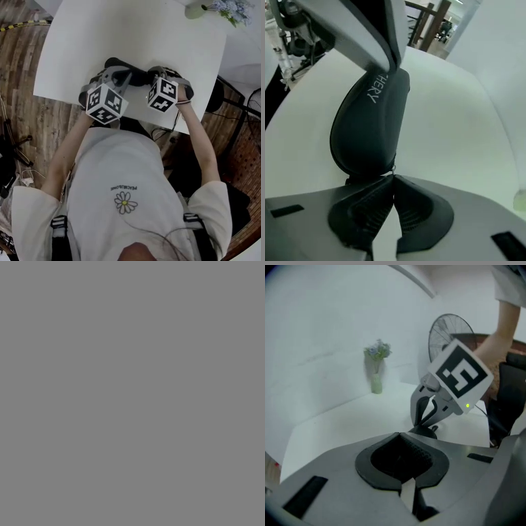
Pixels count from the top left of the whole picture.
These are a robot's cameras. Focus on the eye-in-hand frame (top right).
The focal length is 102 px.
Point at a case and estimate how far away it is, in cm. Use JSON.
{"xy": [368, 124], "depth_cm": 9.9}
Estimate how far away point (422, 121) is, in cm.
18.4
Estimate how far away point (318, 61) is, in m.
0.189
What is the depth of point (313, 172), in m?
0.101
